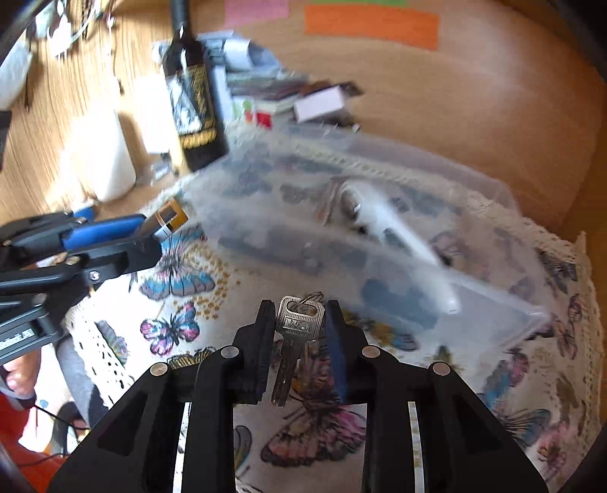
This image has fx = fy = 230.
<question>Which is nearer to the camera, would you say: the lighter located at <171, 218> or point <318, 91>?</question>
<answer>the lighter located at <171, 218></answer>
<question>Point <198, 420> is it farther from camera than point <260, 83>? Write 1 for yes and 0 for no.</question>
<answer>0</answer>
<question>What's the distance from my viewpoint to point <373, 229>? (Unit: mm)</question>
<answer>191 mm</answer>
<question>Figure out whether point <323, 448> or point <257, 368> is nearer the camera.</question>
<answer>point <257, 368></answer>
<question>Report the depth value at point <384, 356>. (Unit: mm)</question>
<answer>75 mm</answer>
